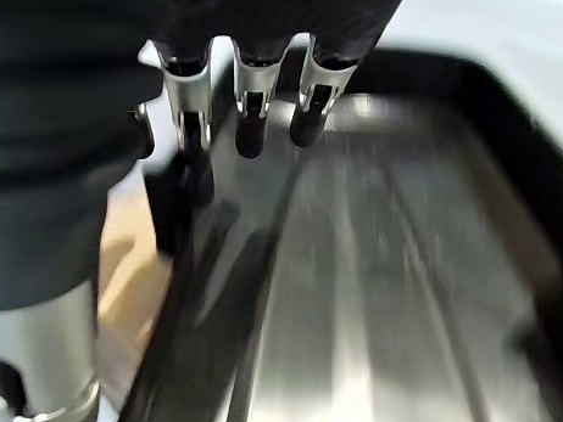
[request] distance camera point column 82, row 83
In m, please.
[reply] Point column 82, row 83 is at a depth of 0.048 m.
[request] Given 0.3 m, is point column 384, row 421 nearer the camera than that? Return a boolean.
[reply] True
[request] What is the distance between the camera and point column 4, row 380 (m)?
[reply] The camera is separated from point column 4, row 380 by 0.065 m.
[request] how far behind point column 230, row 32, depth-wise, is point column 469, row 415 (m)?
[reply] The extra depth of point column 469, row 415 over point column 230, row 32 is 0.105 m.
